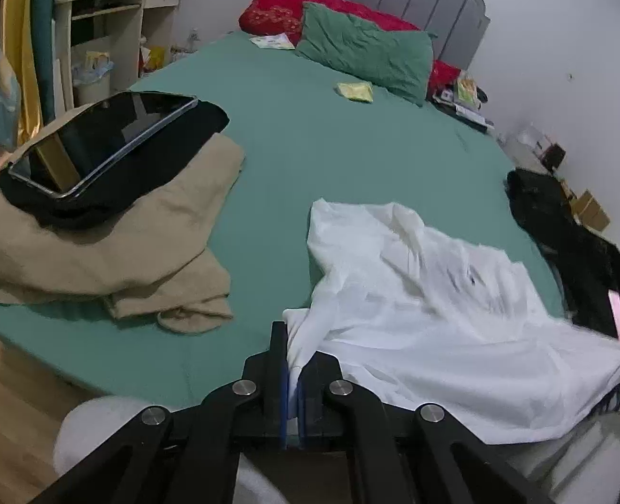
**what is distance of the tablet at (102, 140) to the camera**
The tablet at (102, 140) has a depth from the camera of 10.4 in.

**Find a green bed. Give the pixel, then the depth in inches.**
(341, 140), 23.9 in

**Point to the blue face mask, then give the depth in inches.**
There isn't a blue face mask in this view.

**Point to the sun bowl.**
The camera can't see the sun bowl from here.

